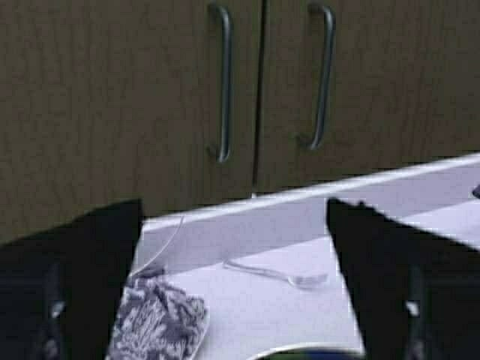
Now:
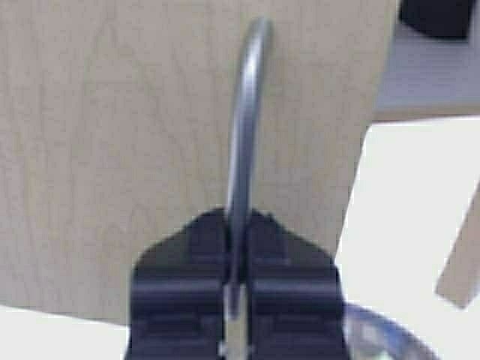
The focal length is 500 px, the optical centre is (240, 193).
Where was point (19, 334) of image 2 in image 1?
out of view
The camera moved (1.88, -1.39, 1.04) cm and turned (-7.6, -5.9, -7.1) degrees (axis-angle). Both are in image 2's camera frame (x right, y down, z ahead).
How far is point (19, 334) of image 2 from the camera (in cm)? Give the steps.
Match in image 1: out of view, so can't triangulate
Estimated depth ~ 56.7 cm
